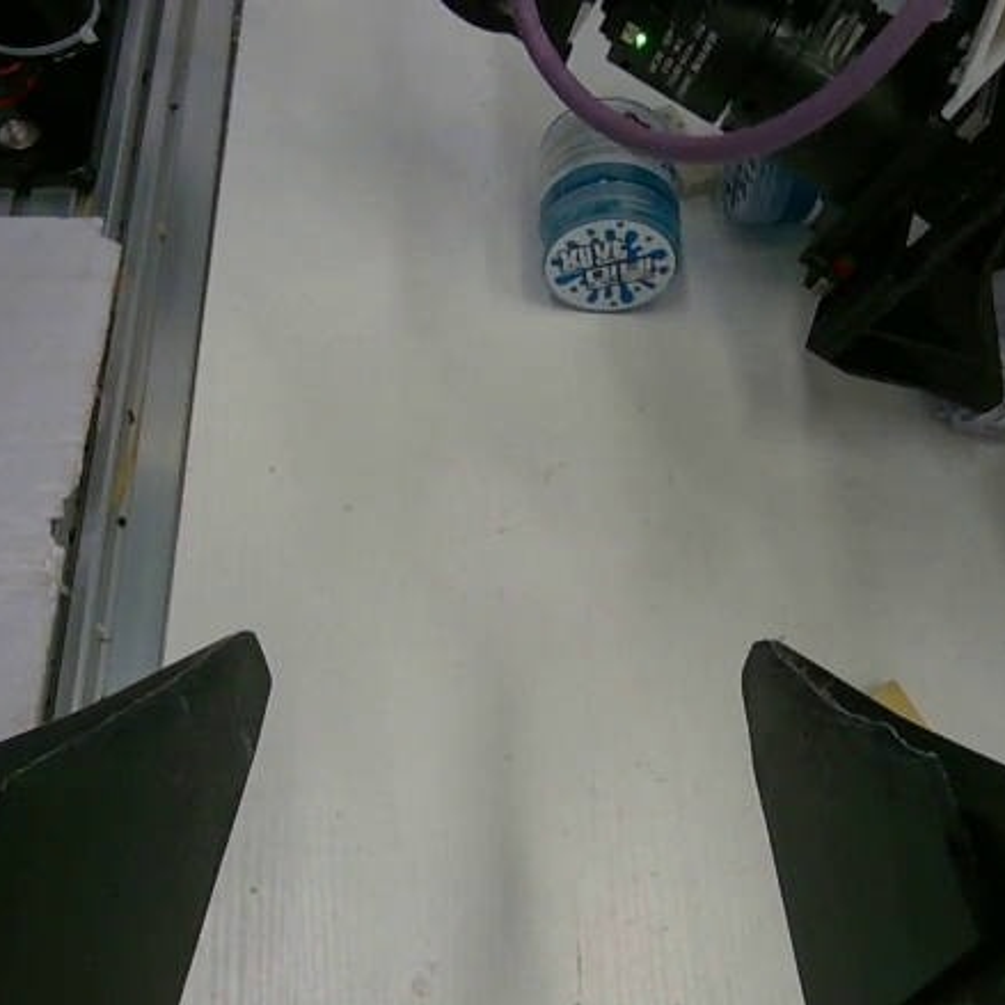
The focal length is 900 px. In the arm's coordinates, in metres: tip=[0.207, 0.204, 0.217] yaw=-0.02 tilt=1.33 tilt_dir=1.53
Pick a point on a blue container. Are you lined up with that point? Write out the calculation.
Blue container: at (610, 195)
Going straight down, the gripper lands at: (470, 840)
Gap right in the picture ≈ 0.047 m
Gap up in the picture ≈ 0.253 m
Picture right, in the arm's axes = (cos(yaw), sin(yaw)) = (cos(-0.02), sin(-0.02)) = (1.000, -0.020)
Picture up, in the arm's axes = (-sin(yaw), cos(yaw)) = (0.020, 1.000)
Move = gap right × picture right + gap up × picture up = 0.047 × (1.000, -0.020) + 0.253 × (0.020, 1.000) = (0.052, 0.252) m
Target = tip + move = (0.207, 0.204) + (0.052, 0.252) = (0.259, 0.456) m
Distance to move = √(0.052² + 0.252²) = 0.257 m
Lined up (within 0.02 m)? 0.257 ≥ 0.02, so no
